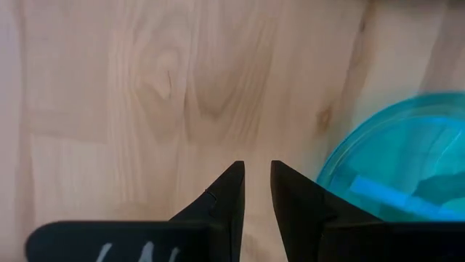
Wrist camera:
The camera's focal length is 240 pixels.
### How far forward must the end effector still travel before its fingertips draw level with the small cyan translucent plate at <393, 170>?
About 37 mm.

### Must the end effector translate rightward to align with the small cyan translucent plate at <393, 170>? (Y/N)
Y.

